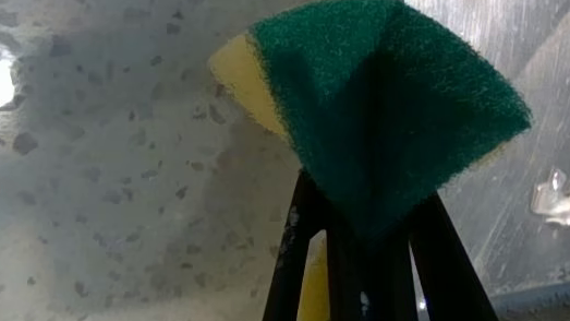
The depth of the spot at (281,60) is 4in.
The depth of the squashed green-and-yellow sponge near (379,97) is 4in.
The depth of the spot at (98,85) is 5in.
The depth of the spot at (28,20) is 5in.
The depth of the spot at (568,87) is 16in.
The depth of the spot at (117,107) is 5in.
